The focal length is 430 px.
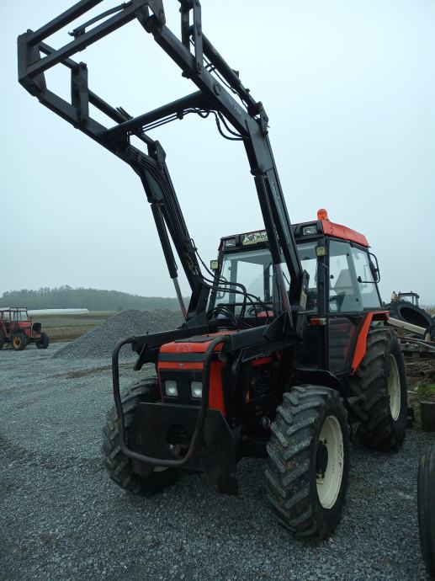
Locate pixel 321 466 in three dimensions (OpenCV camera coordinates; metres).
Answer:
(0.80, 1.35, 3.28)

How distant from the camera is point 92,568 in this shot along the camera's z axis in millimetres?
2955

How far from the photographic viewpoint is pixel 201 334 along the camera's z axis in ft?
14.9

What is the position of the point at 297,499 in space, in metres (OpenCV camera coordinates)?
(0.54, 1.41, 2.89)

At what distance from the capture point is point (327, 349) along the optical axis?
4234mm

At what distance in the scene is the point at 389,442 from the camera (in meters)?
4.56

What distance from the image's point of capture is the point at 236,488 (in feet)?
9.96

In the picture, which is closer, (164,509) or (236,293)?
(164,509)

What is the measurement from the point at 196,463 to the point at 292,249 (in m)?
2.06

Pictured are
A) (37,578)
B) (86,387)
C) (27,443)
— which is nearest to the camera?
(37,578)

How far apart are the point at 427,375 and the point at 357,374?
3.94 metres

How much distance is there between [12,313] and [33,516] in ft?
73.1

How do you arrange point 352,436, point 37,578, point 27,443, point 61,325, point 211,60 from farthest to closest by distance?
point 61,325 → point 27,443 → point 352,436 → point 211,60 → point 37,578

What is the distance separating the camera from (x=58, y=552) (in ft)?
10.4

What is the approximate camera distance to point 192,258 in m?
4.58

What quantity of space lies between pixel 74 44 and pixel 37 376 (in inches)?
447

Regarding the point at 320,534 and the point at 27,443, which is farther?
the point at 27,443

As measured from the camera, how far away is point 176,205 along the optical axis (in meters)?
4.49

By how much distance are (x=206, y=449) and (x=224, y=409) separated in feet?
1.20

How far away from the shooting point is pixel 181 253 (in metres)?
4.51

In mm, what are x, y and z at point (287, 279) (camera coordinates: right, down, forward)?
(683, -111, 4180)

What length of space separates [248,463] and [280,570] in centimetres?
172

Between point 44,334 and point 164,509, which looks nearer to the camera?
point 164,509
